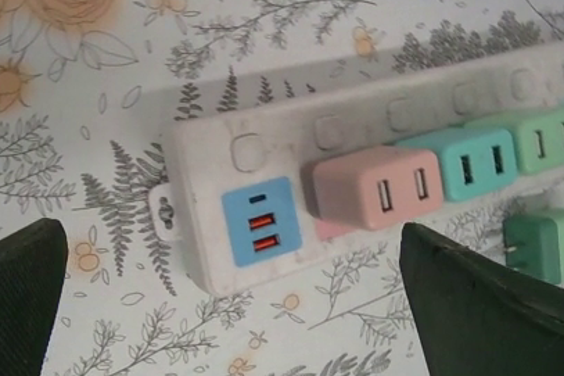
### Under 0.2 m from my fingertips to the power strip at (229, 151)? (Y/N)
Y

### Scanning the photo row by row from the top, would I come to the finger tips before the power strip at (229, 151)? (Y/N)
N

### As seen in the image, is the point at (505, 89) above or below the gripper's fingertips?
above

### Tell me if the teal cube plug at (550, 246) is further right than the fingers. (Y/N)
Y

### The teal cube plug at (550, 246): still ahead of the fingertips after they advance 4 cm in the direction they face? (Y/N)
Y

